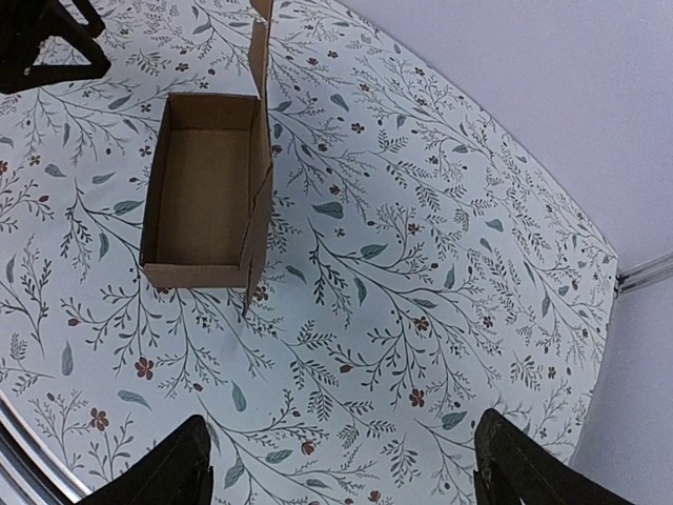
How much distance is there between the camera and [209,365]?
0.913 ft

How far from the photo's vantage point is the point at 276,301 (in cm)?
31.6

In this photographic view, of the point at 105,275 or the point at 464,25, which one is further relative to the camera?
the point at 464,25

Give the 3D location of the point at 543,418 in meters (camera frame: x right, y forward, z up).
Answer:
(0.253, 0.359, -0.207)

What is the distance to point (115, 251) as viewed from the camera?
0.283 m

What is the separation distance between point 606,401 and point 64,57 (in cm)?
91.8

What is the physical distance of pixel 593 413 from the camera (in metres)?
0.397

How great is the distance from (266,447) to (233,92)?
0.380 meters

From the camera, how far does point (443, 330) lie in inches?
14.13

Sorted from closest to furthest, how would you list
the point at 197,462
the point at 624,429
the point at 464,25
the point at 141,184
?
1. the point at 197,462
2. the point at 141,184
3. the point at 624,429
4. the point at 464,25

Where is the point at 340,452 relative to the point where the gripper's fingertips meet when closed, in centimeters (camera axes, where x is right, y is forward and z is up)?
(0.1, 19.0, -12.6)

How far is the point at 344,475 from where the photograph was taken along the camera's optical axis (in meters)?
0.276

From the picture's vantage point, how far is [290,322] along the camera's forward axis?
0.314 metres

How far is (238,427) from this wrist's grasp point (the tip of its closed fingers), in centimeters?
21.4

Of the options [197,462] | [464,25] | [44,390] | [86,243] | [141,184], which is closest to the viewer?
[197,462]

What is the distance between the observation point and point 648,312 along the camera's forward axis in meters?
0.456

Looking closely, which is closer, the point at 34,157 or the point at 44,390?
the point at 44,390

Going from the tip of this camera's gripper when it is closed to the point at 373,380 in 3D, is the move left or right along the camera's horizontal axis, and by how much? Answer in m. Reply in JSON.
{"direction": "right", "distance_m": 0.032}

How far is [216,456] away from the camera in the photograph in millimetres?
251

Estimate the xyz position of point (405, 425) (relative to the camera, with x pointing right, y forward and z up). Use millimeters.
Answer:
(64, 310, -166)

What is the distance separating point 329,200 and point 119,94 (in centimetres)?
28.2

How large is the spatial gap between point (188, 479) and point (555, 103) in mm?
602

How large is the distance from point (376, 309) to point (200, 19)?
0.466m

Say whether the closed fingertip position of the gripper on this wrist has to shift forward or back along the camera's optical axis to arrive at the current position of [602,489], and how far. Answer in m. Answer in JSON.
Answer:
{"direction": "back", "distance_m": 0.046}

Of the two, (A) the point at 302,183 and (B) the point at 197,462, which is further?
(A) the point at 302,183

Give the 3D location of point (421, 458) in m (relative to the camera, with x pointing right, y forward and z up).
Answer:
(0.080, 0.301, -0.201)

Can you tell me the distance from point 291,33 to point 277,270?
14.37 inches
